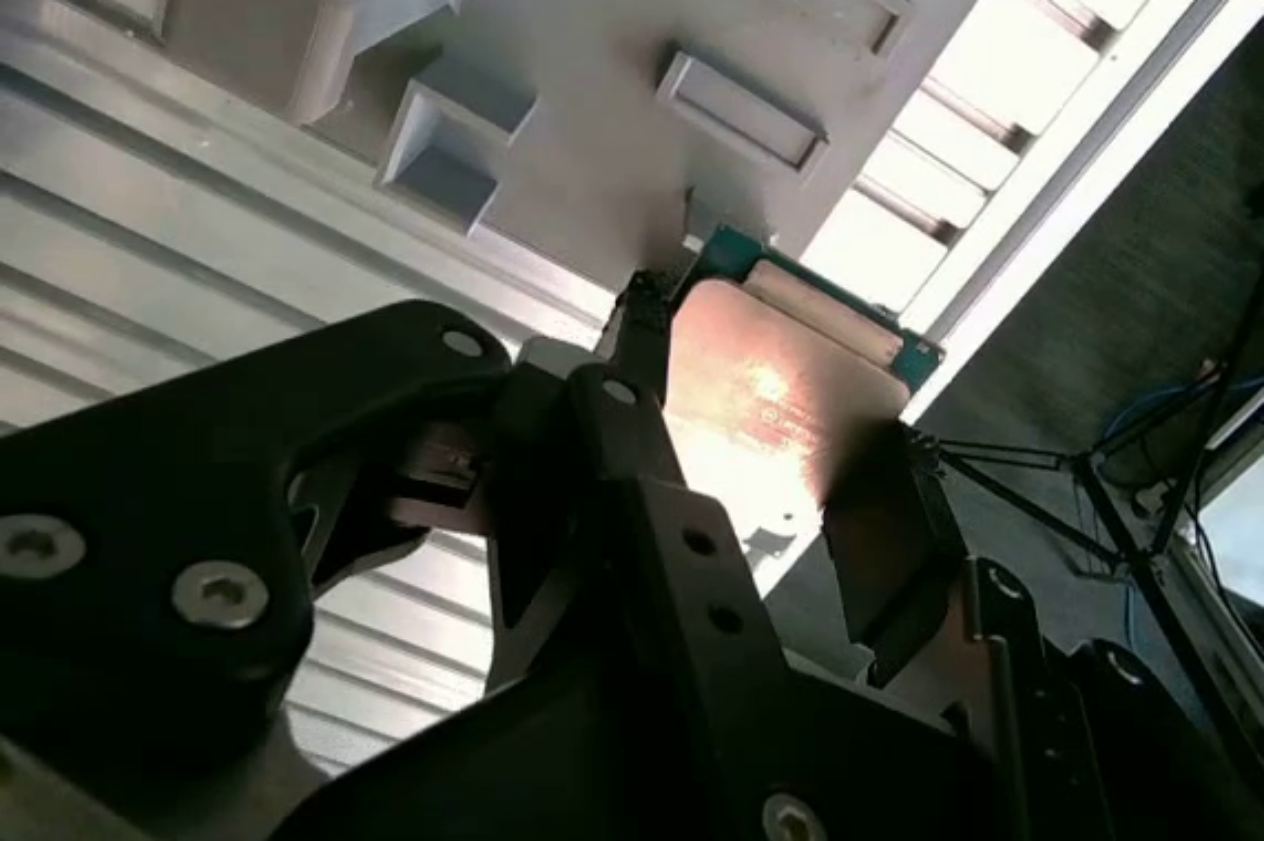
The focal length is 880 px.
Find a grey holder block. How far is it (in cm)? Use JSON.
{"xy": [716, 102], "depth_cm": 28.5}
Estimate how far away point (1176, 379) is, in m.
1.314
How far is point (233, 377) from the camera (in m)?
0.083
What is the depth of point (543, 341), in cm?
12.2
